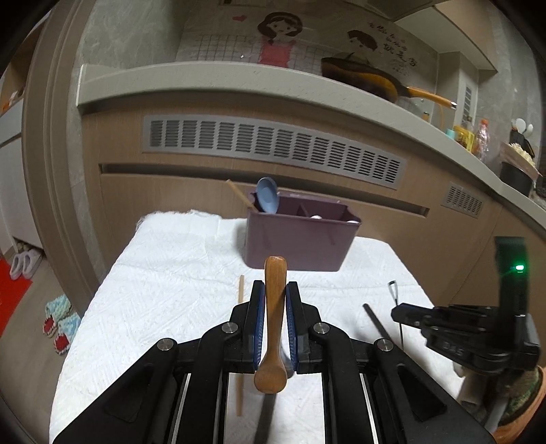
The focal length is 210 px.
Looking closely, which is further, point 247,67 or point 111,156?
point 111,156

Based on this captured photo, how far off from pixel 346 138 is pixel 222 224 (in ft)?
1.035

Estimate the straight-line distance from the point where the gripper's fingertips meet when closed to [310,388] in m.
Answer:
0.154

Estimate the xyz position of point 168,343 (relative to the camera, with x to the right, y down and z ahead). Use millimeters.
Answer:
(-41, 44, 66)

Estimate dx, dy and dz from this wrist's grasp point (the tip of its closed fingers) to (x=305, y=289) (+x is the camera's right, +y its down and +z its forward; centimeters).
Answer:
(5.1, 5.9, 19.0)

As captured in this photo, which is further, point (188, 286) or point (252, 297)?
point (188, 286)

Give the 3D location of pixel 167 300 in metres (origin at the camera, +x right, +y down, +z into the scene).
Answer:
(-0.146, 0.095, 0.252)

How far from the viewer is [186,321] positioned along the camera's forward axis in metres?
0.231

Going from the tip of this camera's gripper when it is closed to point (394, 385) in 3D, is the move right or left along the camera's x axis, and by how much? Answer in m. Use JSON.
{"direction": "right", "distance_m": 0.039}

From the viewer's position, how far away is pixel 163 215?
41.8 cm

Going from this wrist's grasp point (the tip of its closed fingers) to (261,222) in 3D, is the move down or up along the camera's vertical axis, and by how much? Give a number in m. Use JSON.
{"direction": "up", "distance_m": 0.046}

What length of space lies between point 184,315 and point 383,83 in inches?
29.28

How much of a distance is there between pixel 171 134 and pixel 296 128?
0.816ft

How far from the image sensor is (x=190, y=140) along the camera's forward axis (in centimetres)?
36.6

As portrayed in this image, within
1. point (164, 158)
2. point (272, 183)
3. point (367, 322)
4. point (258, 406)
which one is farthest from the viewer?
point (164, 158)

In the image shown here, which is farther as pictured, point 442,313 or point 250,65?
point 250,65

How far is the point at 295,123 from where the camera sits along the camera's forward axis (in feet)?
1.200

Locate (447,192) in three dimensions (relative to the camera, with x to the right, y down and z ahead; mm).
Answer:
(512, -112, 454)

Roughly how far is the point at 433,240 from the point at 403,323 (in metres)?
0.532

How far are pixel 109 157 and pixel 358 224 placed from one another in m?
0.543

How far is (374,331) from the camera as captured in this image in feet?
0.853

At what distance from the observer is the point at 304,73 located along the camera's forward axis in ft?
0.971

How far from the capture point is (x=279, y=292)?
112mm

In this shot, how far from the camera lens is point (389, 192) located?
0.450 metres

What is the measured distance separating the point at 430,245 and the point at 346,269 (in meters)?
0.406

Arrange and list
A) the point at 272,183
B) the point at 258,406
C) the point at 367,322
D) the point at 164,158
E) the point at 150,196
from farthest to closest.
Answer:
1. the point at 150,196
2. the point at 164,158
3. the point at 272,183
4. the point at 367,322
5. the point at 258,406

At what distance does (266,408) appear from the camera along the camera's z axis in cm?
15.5
